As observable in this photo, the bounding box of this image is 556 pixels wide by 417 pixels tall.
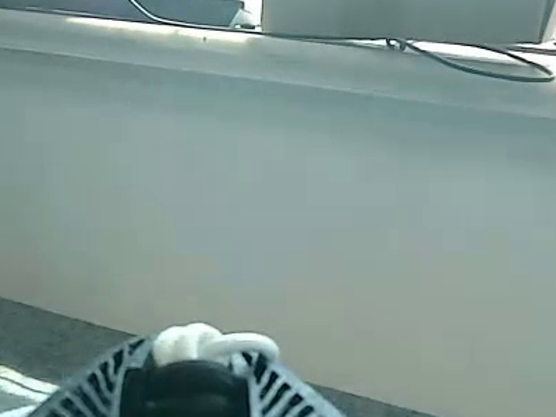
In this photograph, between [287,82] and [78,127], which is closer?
[287,82]

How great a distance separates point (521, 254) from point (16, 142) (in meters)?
0.42

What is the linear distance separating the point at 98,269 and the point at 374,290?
0.808 ft

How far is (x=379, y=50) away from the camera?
427mm

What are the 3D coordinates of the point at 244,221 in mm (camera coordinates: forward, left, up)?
(513, 27, -10)

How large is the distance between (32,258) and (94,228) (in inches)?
3.00

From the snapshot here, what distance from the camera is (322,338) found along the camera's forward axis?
0.52 meters

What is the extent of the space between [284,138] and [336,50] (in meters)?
0.08

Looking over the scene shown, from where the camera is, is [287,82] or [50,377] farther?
[50,377]

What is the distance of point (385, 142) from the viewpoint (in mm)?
469

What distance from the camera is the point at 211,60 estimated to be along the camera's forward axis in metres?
0.45

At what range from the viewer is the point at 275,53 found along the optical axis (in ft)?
1.44

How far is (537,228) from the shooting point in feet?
1.51

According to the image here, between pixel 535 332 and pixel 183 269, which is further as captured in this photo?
pixel 183 269

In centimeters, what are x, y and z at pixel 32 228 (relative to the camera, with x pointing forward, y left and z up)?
(56.5, 22.6, -1.8)

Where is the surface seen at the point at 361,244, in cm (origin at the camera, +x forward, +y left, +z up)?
(49.4, -6.5, -2.8)

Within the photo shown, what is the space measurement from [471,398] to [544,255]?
12.8 centimetres

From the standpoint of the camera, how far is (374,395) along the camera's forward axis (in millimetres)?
524

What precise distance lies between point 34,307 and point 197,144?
0.927 ft

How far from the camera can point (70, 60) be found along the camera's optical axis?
51.1cm

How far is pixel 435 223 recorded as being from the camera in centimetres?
47.5
